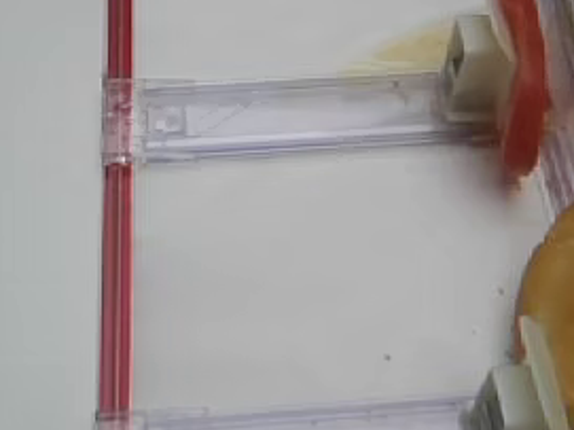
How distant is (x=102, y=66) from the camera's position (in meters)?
0.421

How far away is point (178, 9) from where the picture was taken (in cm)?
43.8

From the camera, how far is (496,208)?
38.6 centimetres

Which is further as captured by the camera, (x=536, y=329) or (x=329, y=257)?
(x=329, y=257)

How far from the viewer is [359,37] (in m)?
0.431

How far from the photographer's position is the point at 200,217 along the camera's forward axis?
1.260ft

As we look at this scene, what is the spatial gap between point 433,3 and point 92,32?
0.145 metres

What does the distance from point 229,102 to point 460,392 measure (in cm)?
14.6

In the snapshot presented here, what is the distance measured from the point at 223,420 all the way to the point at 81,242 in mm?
86

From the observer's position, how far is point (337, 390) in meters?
0.348

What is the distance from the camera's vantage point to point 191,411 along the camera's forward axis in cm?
34.4

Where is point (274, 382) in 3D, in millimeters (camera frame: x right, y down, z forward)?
(-4, 56, 350)

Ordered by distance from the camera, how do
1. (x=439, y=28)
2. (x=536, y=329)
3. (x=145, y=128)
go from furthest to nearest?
(x=439, y=28), (x=145, y=128), (x=536, y=329)

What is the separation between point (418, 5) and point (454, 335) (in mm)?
154

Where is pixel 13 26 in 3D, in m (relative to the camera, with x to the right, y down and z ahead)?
(-0.115, -0.079, 0.433)

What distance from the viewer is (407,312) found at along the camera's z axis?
364 mm

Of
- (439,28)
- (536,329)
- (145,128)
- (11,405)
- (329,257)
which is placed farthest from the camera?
(439,28)

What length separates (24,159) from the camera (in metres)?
0.397

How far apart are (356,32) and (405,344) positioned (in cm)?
14.2

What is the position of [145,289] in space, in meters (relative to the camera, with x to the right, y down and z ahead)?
(-0.050, 0.026, 0.368)

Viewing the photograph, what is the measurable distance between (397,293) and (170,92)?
0.408 feet

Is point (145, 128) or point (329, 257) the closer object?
point (329, 257)

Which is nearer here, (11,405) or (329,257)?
(11,405)
